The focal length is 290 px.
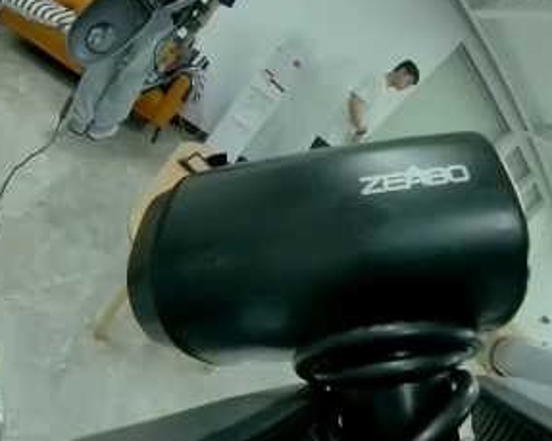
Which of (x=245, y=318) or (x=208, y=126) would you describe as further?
(x=208, y=126)

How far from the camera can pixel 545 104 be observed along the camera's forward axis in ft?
7.31

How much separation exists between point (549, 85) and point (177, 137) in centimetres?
353.9

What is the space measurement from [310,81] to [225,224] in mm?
2734

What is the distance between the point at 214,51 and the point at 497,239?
2726mm

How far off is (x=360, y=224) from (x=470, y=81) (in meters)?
3.62

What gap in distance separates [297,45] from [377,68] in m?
0.84

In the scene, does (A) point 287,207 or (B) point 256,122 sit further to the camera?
(B) point 256,122

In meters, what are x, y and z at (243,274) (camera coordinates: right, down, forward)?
(-0.011, 0.017, 0.099)

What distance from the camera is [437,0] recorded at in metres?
2.12

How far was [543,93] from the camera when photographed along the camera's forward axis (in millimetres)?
2119

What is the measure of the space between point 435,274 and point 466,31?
3.43 meters

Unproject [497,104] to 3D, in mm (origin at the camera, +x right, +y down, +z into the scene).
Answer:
(2514, -1518, 2704)

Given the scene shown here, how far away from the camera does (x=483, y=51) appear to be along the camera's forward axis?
2364mm

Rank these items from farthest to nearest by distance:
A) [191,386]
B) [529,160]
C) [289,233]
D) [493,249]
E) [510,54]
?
[529,160] > [510,54] > [191,386] > [289,233] > [493,249]

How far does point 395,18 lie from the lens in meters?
2.23

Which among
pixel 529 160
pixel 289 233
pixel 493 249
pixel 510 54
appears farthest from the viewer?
pixel 529 160

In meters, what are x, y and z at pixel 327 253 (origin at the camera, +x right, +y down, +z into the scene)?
(0.015, 0.010, 0.088)

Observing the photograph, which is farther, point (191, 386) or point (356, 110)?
point (356, 110)

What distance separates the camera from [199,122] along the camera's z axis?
8.642 ft

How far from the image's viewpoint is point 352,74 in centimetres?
250.5

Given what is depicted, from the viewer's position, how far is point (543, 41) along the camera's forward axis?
1618 millimetres

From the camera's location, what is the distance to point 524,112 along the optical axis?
2.51m
